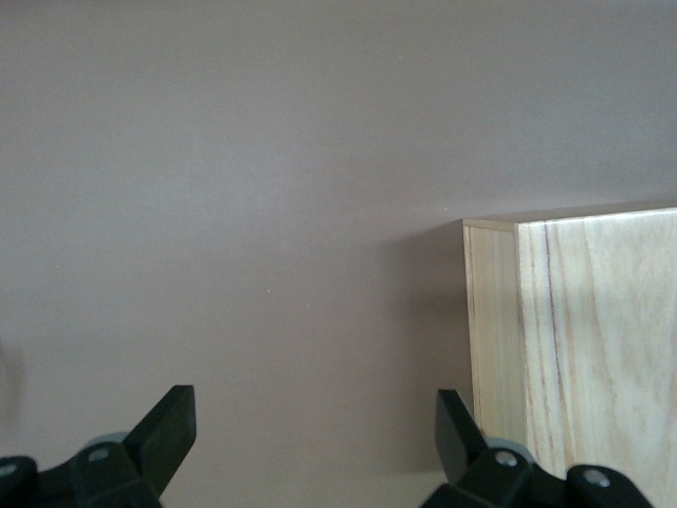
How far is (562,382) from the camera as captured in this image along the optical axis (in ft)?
1.431

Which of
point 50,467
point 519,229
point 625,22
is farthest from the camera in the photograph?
point 50,467

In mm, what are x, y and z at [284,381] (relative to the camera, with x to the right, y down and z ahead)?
(-94, 200, 666)

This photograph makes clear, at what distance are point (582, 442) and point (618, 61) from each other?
535 mm

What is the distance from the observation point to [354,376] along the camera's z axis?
26.04 inches

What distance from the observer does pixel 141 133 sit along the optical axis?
628mm

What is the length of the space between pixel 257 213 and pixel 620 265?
1.569 feet

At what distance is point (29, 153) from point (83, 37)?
0.650 ft

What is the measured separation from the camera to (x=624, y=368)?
0.434 m

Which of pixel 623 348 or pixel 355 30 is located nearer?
pixel 623 348

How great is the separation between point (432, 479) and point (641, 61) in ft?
2.371

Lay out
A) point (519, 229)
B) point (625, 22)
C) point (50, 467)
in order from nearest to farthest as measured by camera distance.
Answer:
point (519, 229), point (625, 22), point (50, 467)

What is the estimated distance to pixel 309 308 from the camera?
651 mm

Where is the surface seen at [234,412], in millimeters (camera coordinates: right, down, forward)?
(-177, 254, 674)

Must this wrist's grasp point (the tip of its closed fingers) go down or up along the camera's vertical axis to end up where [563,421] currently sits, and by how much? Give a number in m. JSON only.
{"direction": "down", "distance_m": 0.115}

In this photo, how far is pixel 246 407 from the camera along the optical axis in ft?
2.207

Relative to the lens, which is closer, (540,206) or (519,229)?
(519,229)

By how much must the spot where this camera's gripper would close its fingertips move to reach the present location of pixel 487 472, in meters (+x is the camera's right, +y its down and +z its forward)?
(0.046, -0.010, -0.064)

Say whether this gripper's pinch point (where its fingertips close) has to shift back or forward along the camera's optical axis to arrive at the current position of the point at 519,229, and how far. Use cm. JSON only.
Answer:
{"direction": "forward", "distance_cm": 25.4}

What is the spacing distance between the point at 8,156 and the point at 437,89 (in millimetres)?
672

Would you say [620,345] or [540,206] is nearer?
[620,345]

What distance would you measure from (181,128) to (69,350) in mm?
409

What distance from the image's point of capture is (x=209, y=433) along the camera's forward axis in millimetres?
679

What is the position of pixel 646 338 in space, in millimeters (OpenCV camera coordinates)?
(323, 84, 430)

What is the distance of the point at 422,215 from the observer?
630 mm

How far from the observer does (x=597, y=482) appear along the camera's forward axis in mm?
97

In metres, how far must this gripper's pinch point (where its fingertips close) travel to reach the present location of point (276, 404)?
0.545
